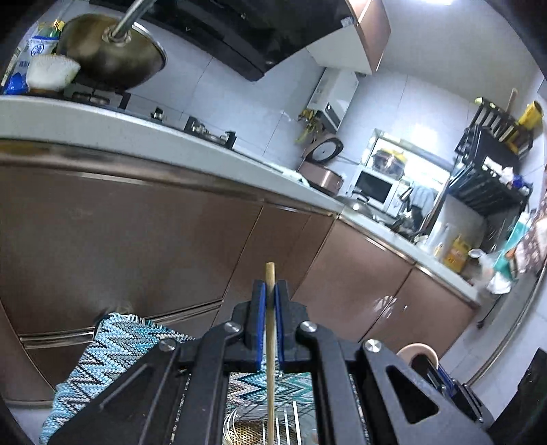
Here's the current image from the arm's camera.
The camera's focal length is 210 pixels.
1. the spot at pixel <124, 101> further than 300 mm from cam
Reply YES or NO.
YES
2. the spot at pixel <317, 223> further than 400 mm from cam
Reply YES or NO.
YES
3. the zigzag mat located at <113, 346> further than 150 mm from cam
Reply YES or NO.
YES
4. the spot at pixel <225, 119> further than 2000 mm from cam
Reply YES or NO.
NO
